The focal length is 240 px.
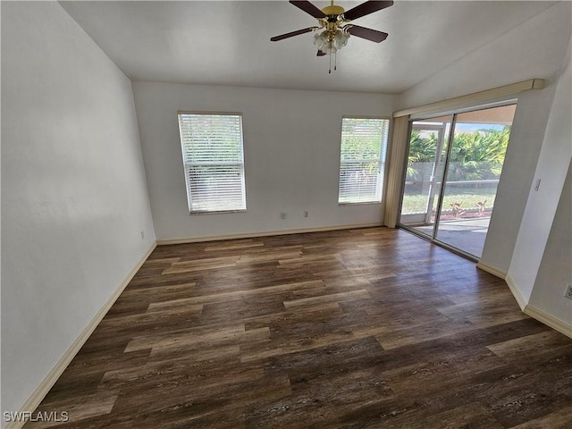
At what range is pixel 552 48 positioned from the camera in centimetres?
222

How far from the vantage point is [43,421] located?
134 cm

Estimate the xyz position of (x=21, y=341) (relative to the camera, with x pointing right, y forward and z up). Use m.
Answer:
(-1.51, 1.35, -0.73)

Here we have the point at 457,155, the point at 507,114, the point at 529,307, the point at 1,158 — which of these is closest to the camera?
the point at 1,158

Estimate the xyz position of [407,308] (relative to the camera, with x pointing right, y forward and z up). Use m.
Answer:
(1.18, 2.28, -0.91)

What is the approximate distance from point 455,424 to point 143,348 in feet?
6.99

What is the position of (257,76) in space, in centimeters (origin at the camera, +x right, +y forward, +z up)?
(-40, 332, 195)

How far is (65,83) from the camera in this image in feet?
6.21

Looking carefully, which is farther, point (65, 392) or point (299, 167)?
point (299, 167)

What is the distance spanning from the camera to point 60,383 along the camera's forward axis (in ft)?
5.11

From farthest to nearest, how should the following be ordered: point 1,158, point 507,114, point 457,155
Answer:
point 457,155 > point 507,114 > point 1,158

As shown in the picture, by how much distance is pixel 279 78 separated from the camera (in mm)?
3404

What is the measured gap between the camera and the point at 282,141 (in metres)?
3.96

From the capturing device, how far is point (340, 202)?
4535 mm

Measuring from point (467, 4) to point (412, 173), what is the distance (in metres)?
2.53

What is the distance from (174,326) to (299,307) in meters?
1.14

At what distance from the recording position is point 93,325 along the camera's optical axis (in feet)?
6.64

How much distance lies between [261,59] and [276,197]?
81.1 inches

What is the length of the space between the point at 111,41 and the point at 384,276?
12.9ft

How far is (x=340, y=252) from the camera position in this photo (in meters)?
3.56

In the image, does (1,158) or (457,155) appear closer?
(1,158)

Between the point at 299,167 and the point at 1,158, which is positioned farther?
the point at 299,167

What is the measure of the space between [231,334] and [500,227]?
3250mm
